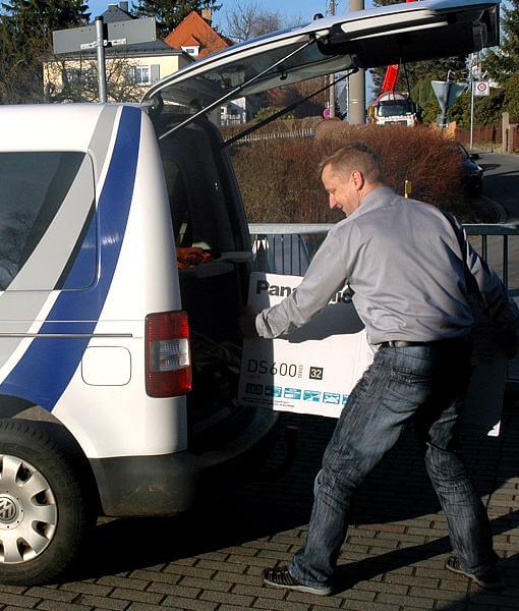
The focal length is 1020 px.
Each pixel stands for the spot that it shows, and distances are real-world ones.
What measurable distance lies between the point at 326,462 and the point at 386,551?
2.96 feet

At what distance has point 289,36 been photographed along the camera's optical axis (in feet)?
14.5

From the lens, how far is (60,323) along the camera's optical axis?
429 cm

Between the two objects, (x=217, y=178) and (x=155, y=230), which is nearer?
(x=155, y=230)

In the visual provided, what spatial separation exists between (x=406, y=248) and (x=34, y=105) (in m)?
1.77

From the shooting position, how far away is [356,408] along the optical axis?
4.28 meters

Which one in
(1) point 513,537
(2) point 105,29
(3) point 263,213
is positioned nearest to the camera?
(1) point 513,537

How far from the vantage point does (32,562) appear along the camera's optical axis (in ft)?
14.6

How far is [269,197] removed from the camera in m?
15.8

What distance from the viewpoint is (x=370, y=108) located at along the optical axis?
4634 cm

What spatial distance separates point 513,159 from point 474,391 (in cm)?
5255

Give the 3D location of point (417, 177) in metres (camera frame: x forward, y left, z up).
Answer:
(18.16, -2.81, 2.26)

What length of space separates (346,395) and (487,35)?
1968 millimetres

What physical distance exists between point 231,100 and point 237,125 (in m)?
17.1

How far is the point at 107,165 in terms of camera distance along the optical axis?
14.1ft

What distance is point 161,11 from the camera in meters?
75.7

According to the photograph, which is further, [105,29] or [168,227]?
[105,29]

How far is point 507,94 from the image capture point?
69.9 m

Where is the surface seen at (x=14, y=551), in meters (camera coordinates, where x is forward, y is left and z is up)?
(4.44, 1.06, -1.07)

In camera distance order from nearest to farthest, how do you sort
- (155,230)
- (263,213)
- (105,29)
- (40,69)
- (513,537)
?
(155,230)
(513,537)
(105,29)
(263,213)
(40,69)

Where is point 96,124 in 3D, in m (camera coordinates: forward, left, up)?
(4.37, 0.70, 0.77)

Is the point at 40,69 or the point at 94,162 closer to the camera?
the point at 94,162

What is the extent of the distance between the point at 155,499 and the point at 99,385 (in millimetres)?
548
